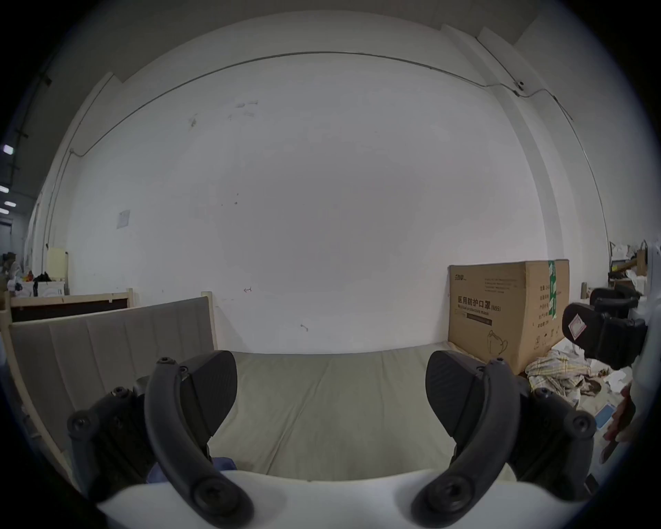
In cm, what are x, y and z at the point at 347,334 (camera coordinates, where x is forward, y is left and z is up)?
(109.5, -10.0, -40.3)

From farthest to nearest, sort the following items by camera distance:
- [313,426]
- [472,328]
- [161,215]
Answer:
[161,215] > [472,328] > [313,426]

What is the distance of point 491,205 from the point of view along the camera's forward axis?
3.684ft

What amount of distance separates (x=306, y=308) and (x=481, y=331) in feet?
3.19

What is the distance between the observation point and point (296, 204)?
1119 millimetres

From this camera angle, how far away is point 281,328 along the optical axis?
1.09 metres

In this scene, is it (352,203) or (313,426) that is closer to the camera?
(313,426)

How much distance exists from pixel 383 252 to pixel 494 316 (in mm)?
709

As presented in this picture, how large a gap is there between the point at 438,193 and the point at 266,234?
1.14 m

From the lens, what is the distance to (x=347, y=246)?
44.01 inches

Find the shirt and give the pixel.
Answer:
(223, 464)

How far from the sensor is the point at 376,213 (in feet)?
3.70

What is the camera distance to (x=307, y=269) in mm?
1106

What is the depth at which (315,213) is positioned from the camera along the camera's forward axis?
112.0 centimetres

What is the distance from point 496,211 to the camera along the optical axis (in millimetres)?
1121

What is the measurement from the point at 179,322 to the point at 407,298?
125.1cm

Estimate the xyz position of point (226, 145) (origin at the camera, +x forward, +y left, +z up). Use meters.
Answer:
(1.121, 0.757, 0.876)

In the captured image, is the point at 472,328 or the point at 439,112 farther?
the point at 439,112
